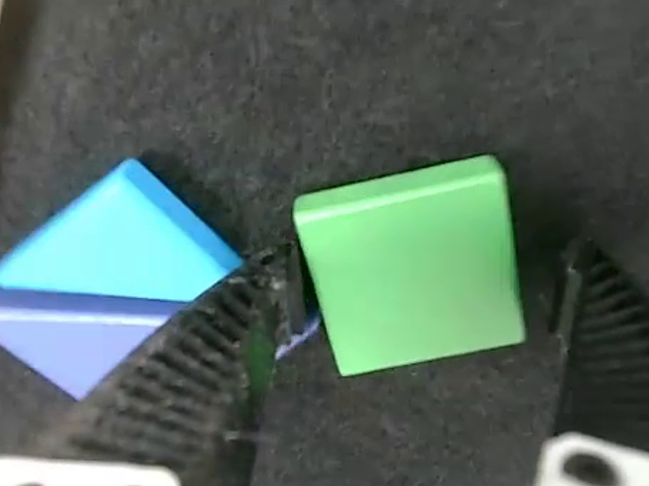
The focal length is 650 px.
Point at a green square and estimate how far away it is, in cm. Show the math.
Pixel: (412, 264)
Edge pixels: (314, 286), (513, 247)
Apparent span = √((513 - 314)² + (286 - 247)²) = 203 px
Real span ≈ 3.5 cm
Depth = focal length · real span / apparent span = 650 · 3.5 / 203 = 11.2 cm
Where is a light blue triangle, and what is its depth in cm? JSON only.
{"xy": [111, 231], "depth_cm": 10.9}
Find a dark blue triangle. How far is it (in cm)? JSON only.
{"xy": [60, 327], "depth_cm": 11.4}
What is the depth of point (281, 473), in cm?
14.4
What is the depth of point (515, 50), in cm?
10.8
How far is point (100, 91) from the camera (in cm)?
11.0
